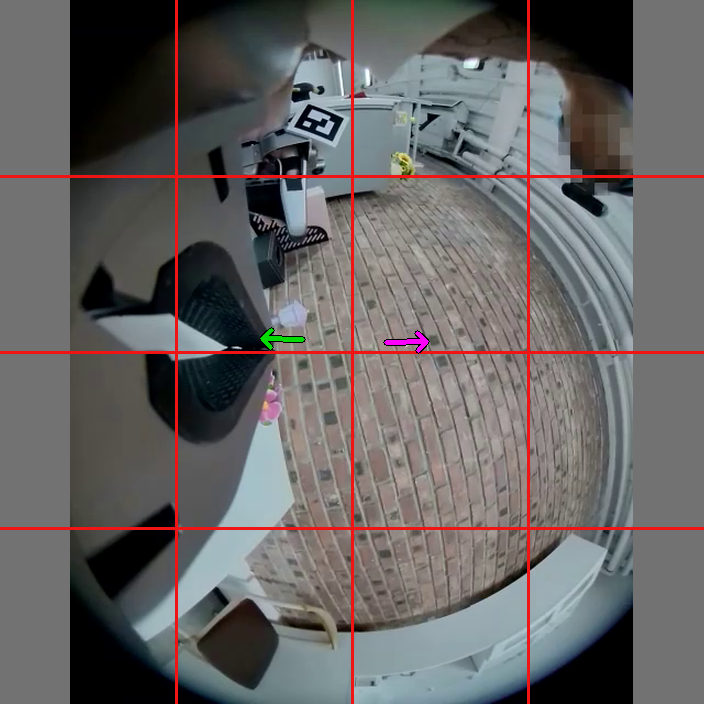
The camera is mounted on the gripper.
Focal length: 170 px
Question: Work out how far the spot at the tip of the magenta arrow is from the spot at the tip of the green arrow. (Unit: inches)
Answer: 22.5

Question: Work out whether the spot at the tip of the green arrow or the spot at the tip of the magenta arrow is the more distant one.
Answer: spot at the tip of the magenta arrow

